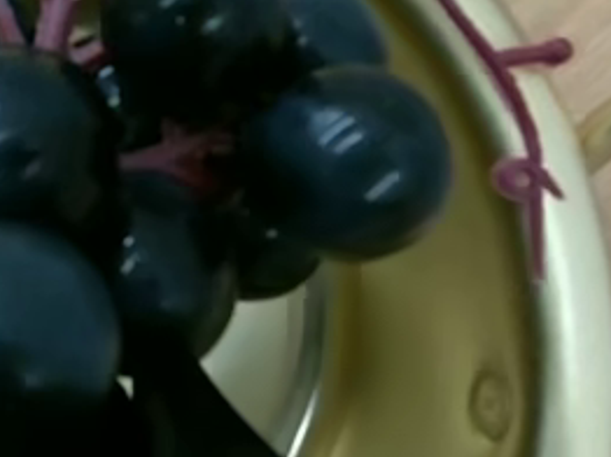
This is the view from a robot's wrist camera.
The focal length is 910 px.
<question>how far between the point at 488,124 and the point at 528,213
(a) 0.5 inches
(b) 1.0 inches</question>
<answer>a</answer>
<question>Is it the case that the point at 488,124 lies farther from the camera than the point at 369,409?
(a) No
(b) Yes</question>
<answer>a</answer>
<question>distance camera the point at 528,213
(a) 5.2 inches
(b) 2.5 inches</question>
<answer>a</answer>
